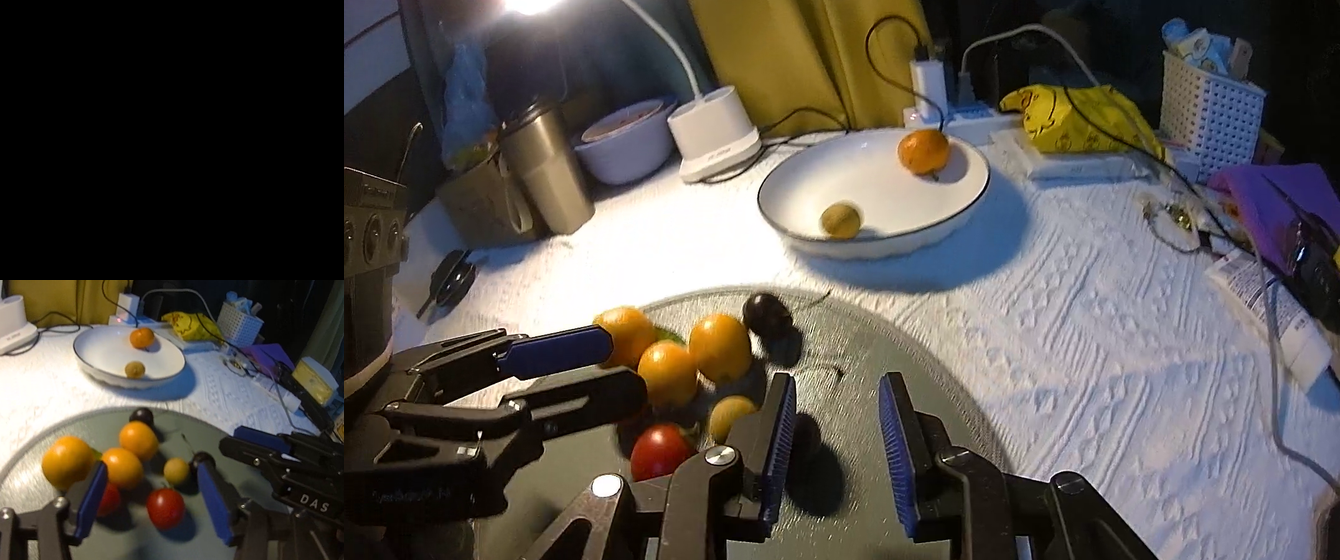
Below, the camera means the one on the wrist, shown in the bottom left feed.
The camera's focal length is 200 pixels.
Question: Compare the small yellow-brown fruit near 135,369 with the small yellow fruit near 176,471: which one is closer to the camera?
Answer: The small yellow fruit is the nearer one.

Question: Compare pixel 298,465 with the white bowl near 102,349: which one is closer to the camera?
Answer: Pixel 298,465 is the nearer one.

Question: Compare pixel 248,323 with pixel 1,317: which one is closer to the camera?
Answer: Pixel 1,317 is the nearer one.

